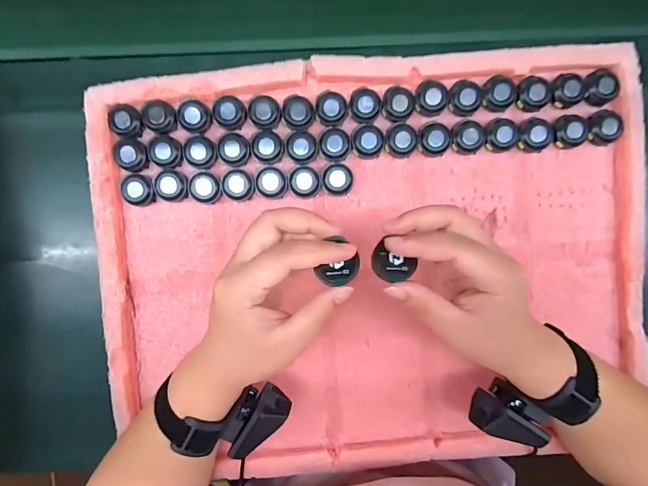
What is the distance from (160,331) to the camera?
0.340 meters

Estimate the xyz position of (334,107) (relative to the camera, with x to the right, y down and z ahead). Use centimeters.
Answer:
(0.9, -12.1, 32.3)

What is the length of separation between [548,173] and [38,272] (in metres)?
0.549

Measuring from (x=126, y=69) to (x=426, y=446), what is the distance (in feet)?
1.556

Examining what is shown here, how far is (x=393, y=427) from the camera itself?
34.5 cm

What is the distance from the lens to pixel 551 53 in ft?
1.059

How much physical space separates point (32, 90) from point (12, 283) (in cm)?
19.9

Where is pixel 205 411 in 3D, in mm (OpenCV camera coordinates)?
(-86, 122, 258)

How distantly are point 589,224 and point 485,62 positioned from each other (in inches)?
7.14

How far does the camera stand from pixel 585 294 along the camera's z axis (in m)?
0.342

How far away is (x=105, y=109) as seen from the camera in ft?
1.072

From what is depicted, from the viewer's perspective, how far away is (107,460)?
0.955ft

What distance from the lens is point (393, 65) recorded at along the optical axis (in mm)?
323

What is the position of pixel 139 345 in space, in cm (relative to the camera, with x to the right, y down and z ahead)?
(-17.6, 9.8, 34.1)

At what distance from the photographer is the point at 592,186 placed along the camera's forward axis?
341 mm

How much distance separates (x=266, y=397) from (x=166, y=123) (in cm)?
25.4

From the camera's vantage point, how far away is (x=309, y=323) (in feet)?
0.723

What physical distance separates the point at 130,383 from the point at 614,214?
1.593 feet
